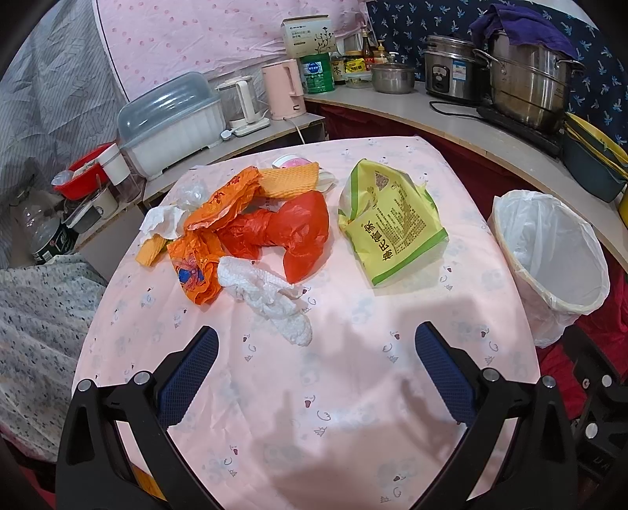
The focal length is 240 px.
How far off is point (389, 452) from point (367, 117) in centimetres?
83.6

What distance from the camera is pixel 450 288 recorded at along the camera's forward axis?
240 mm

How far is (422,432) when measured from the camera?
15.1cm

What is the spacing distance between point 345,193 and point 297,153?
0.912 feet

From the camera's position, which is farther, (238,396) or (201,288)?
(201,288)

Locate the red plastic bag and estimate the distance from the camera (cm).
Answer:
(294, 232), 26.1 cm

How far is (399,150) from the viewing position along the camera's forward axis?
0.462 m

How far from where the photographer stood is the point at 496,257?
0.811 ft

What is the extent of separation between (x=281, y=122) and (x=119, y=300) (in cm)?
80.1

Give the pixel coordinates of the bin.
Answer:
(557, 251)

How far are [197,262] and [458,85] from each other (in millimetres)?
927

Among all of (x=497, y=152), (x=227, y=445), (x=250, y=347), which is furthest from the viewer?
(x=497, y=152)

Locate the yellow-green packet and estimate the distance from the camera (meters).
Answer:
(393,220), 0.240 meters

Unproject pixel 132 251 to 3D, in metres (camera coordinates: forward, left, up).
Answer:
(0.414, 0.394, 0.007)

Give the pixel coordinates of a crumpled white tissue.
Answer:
(267, 294)

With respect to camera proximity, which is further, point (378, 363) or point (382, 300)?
point (382, 300)

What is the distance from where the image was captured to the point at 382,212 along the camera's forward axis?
0.248m

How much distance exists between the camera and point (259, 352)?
232 mm

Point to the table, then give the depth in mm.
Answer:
(353,432), 165 mm

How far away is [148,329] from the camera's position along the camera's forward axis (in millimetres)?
273

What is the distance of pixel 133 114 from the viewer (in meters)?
0.557

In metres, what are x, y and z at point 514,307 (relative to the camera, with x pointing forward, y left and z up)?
(0.201, -0.228, -0.061)
